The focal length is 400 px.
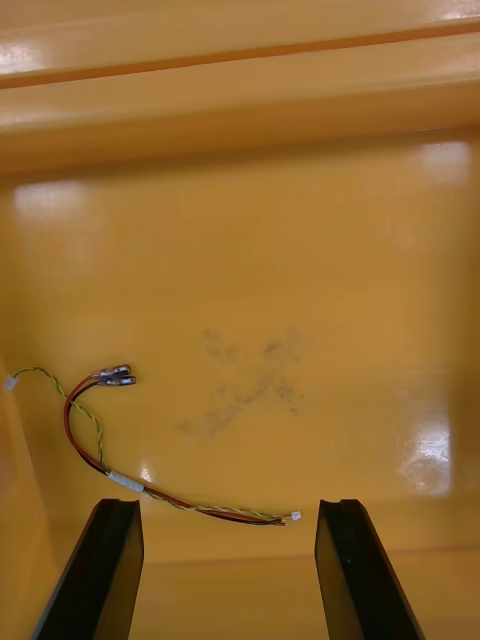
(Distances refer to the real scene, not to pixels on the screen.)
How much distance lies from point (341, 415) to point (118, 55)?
0.213m

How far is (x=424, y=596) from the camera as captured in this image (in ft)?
0.816

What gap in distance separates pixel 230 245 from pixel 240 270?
0.015 meters

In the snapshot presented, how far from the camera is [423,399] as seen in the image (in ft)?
0.782

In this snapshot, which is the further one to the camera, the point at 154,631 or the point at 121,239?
the point at 154,631

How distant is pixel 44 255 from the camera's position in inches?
8.59

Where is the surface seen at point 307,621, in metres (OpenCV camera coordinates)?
(0.047, 0.187, 0.242)

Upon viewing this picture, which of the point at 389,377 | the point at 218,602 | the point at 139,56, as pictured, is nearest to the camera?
the point at 139,56

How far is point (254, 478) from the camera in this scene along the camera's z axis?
25.4 cm

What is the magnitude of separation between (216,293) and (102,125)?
105mm

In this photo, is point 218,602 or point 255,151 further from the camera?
point 218,602

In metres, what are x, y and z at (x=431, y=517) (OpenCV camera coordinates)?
(0.134, 0.132, 0.261)

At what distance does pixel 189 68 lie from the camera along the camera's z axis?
13.5 centimetres

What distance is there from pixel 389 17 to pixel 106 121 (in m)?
0.103

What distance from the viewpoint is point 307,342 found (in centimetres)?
22.9

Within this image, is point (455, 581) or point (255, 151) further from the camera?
point (455, 581)

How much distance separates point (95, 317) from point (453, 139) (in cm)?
21.4

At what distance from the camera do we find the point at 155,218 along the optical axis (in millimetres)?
212

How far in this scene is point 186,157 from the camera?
204 mm

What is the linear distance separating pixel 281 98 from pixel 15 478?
0.258 meters

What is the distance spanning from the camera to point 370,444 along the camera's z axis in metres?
0.247

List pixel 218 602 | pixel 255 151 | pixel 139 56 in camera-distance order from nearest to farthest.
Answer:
pixel 139 56, pixel 255 151, pixel 218 602

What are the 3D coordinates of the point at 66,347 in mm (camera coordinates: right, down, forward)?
(-97, 16, 232)
